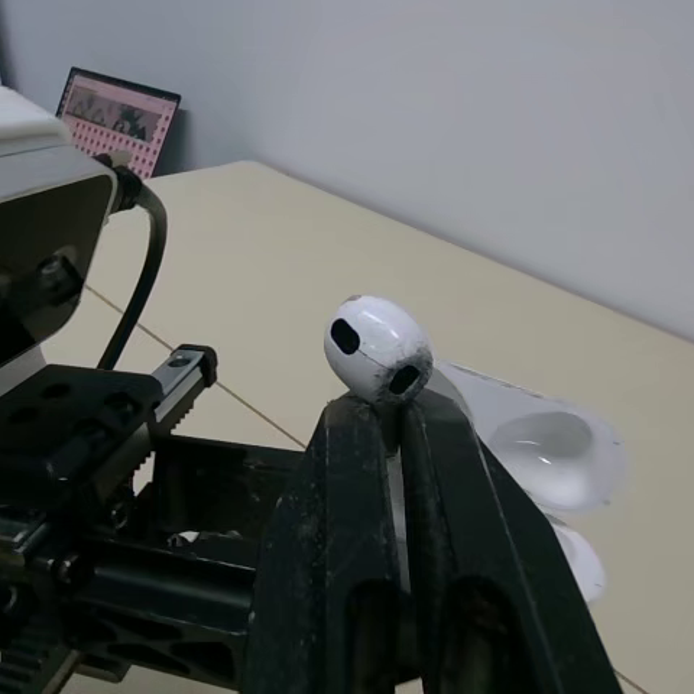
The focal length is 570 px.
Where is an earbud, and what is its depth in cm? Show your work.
Pixel: (379, 350)
Endpoints: (338, 311), (418, 391)
Size in pixels = sqrt((418 - 338)^2 + (391 - 311)^2) = 113 px
True size ≈ 1.8 cm
Distance = focal length * true size / size in pixels = 570 * 1.8 / 113 = 9.1 cm
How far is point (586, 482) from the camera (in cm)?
10.4
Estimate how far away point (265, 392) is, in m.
0.40
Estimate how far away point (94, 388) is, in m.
0.12
